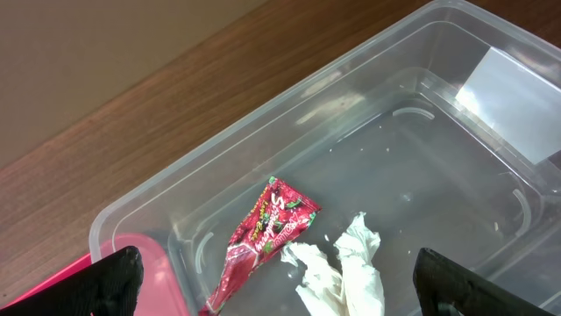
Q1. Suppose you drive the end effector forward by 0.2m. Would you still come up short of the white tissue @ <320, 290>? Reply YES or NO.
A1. NO

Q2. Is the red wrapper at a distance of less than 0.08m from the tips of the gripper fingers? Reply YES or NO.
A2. NO

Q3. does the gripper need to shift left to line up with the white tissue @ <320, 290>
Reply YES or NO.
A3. NO

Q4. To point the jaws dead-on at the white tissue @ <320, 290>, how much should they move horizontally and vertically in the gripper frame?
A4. right 0.032m; down 0.110m

